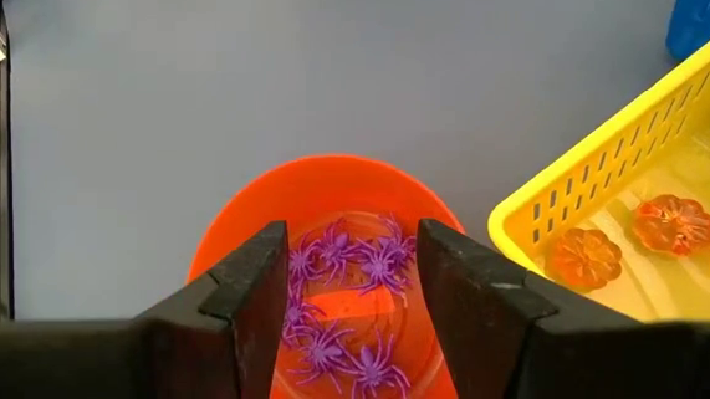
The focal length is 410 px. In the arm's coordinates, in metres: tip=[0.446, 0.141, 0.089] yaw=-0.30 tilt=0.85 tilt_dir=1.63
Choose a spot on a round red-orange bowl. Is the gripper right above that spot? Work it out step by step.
Round red-orange bowl: pixel (230, 231)
Where the gripper would land: (404, 288)
Offset right in the picture ≈ -0.070 m
Offset up in the picture ≈ 0.023 m
Picture right, in the arm's axes = (cos(yaw), sin(yaw)) = (cos(-0.30), sin(-0.30)) = (0.955, -0.296)
Picture up, in the arm's axes = (-sin(yaw), cos(yaw)) = (0.296, 0.955)
Move = offset right × picture right + offset up × picture up = -0.070 × (0.955, -0.296) + 0.023 × (0.296, 0.955) = (-0.060, 0.043) m
Goal = tip + move = (0.446, 0.141) + (-0.060, 0.043) = (0.386, 0.184) m
Length of the move = √((-0.060)² + 0.043²) = 0.074 m
Lined up (within 0.02 m)? 0.074 ≥ 0.02, so no
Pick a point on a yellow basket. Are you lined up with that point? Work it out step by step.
Yellow basket: pixel (614, 175)
Where the gripper would land: (404, 288)
Offset right in the picture ≈ 0.087 m
Offset up in the picture ≈ 0.036 m
Picture right, in the arm's axes = (cos(yaw), sin(yaw)) = (cos(-0.30), sin(-0.30)) = (0.955, -0.296)
Picture up, in the arm's axes = (-sin(yaw), cos(yaw)) = (0.296, 0.955)
Move = offset right × picture right + offset up × picture up = 0.087 × (0.955, -0.296) + 0.036 × (0.296, 0.955) = (0.094, 0.009) m
Goal = tip + move = (0.446, 0.141) + (0.094, 0.009) = (0.540, 0.150) m
Length of the move = √(0.094² + 0.009²) = 0.094 m
Lined up (within 0.02 m)? 0.094 ≥ 0.02, so no
